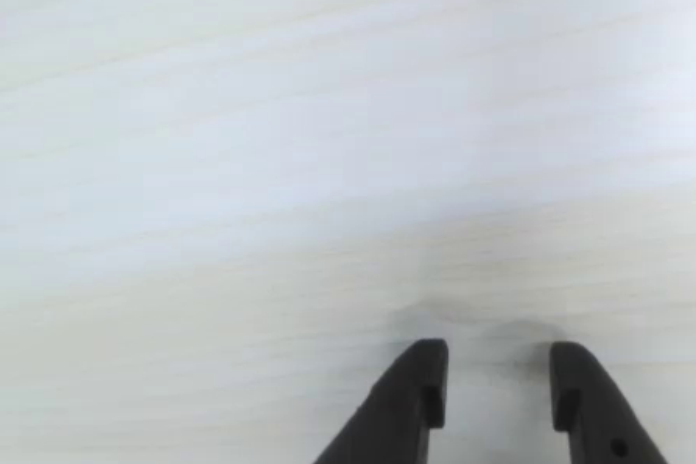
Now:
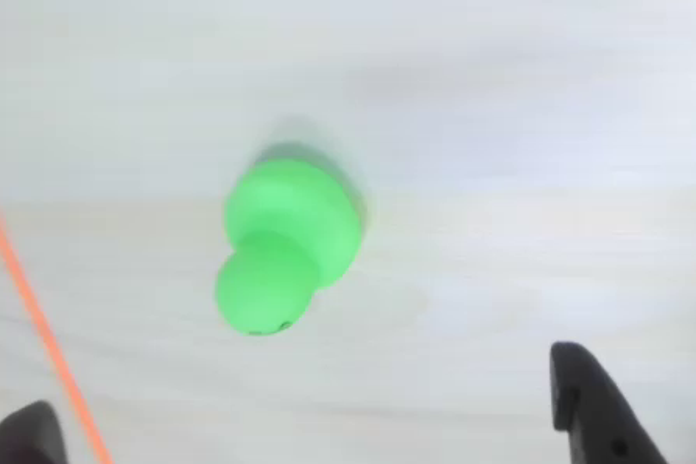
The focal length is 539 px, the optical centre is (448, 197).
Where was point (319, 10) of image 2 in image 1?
out of view
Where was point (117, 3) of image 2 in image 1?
out of view
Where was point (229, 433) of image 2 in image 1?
out of view
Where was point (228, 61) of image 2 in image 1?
out of view
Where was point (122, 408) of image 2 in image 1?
out of view
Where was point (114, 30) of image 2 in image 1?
out of view
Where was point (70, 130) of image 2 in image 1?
out of view
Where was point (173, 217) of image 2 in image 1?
out of view
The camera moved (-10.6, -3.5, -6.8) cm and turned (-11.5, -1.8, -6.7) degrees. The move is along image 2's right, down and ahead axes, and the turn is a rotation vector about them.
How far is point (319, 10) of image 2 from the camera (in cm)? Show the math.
Match in image 1: out of view, so can't triangulate
Estimated depth ≈ 24.3 cm
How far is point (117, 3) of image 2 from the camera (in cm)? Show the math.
Match in image 1: out of view, so can't triangulate
Estimated depth ≈ 26.2 cm
